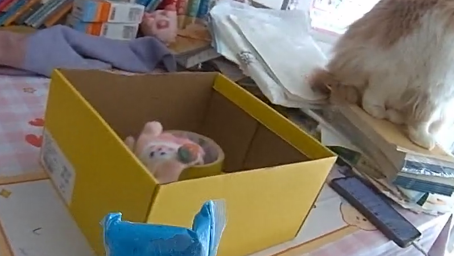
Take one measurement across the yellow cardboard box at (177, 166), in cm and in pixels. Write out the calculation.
True size ~ 30.9 cm
Opposite edges: (42, 162), (328, 171)
Apparent size = sqrt((328 - 42)**2 + (171 - 162)**2) = 286 px
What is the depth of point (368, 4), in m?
1.572
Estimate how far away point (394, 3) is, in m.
0.582
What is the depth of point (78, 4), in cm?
77.3
